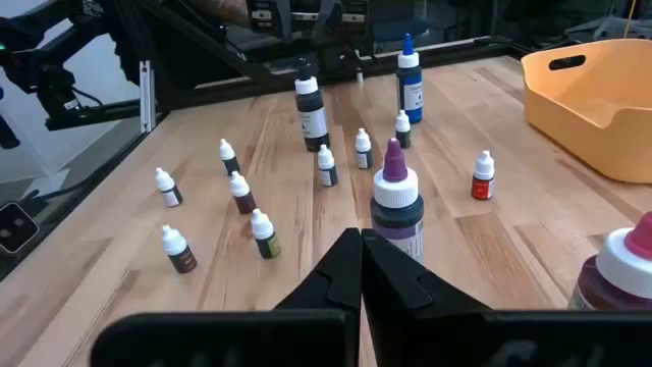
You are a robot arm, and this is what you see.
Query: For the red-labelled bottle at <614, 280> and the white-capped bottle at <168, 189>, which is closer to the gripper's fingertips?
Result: the red-labelled bottle
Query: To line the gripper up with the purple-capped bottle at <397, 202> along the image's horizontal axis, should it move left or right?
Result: right
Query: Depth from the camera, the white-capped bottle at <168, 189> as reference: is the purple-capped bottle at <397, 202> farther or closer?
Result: closer
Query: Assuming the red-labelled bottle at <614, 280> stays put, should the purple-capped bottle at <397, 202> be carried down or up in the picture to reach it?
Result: down
